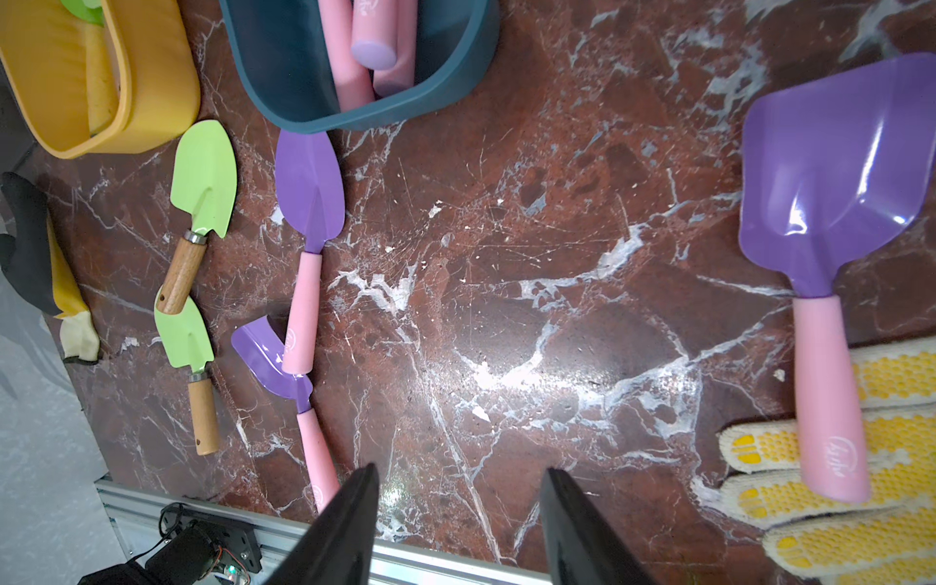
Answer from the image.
**Question:** If we only count the gripper's forward direction, how far is the blue box at (283, 77) from the fingertips? (in cm) Digits only.
**Answer:** 19.7

**Question:** Work out how far left or right the blue box at (283, 77) is from the claw. (in cm)
**Answer:** left 12.0

**Question:** gripper cam: up or down to line up with the blue box at (283, 77)?
**Answer:** up

